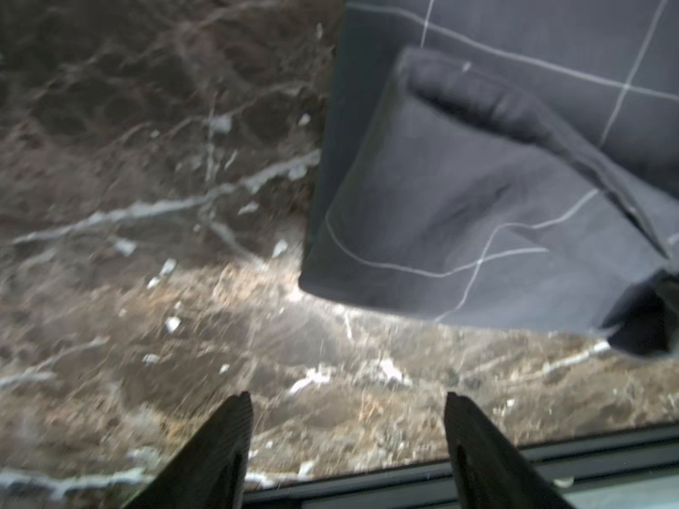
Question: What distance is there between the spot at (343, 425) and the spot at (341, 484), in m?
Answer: 0.052 meters.

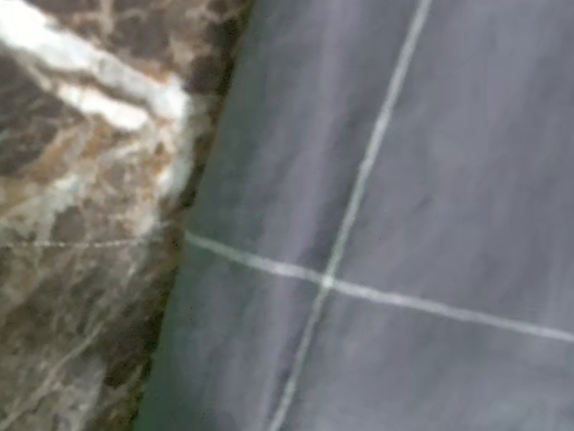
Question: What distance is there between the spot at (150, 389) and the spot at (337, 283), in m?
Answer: 0.038 meters.

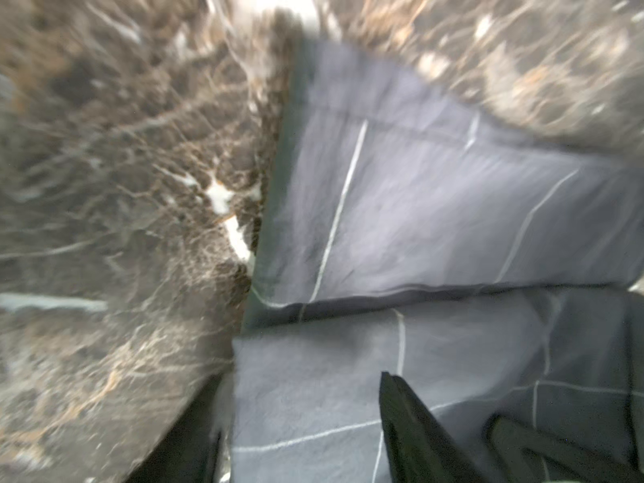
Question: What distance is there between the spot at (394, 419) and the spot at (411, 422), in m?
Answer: 0.013 meters.

